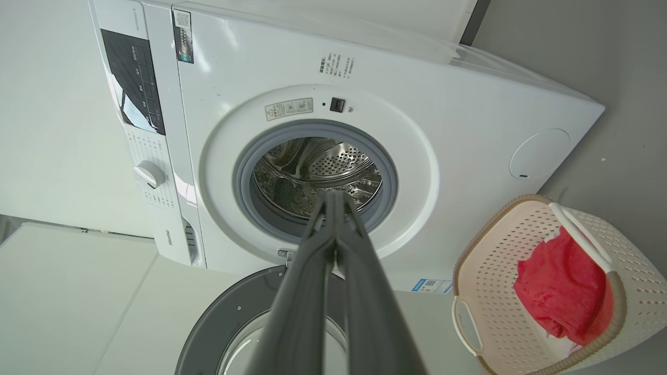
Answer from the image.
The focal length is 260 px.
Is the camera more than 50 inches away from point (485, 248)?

No

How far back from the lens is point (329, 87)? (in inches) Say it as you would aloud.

Sixteen inches

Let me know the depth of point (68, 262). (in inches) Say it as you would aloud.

Forty-nine inches

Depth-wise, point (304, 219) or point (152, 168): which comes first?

Point (152, 168)

